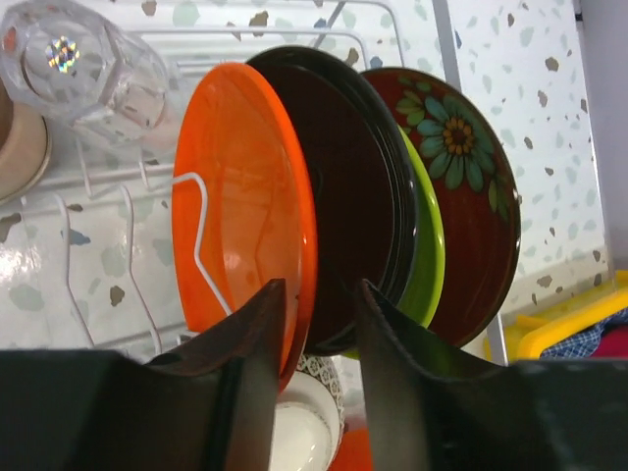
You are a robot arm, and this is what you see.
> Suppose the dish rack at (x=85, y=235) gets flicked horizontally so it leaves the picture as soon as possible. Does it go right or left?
Left
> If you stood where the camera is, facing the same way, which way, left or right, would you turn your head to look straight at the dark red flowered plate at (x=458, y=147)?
Right
